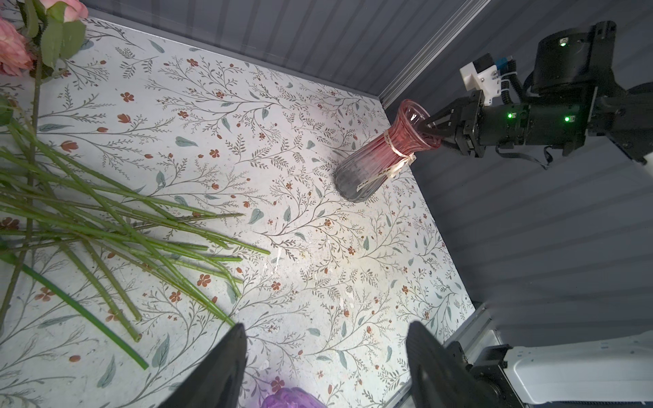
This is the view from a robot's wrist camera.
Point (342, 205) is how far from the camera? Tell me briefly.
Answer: Close to 52 cm.
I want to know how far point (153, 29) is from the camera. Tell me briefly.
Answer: Around 43 cm.
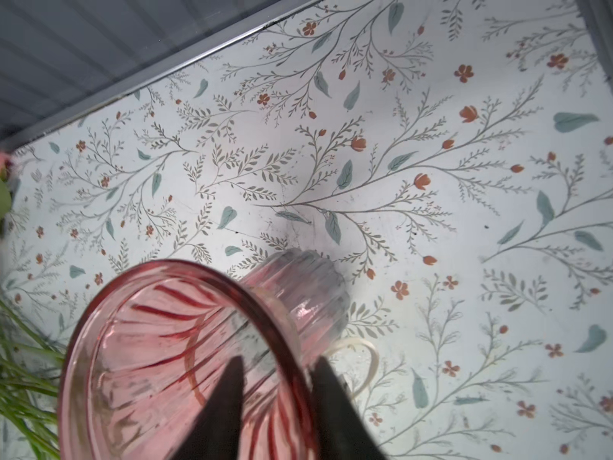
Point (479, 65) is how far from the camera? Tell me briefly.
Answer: Close to 27 cm.
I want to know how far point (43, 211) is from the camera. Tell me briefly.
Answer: Around 37 cm.
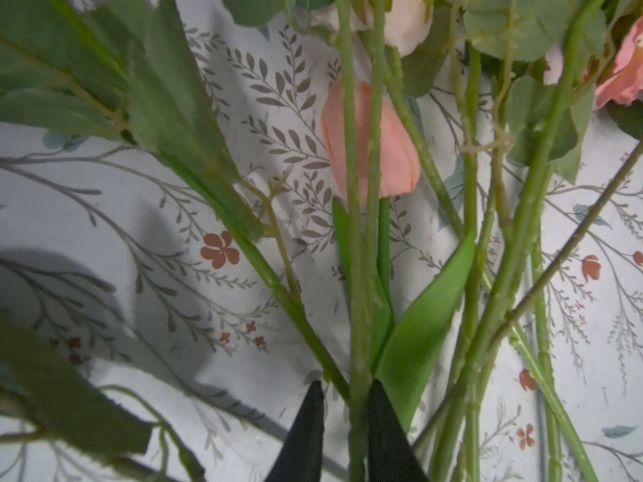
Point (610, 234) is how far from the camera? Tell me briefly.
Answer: Close to 15 cm.
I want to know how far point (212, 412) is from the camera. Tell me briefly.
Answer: Around 11 cm.
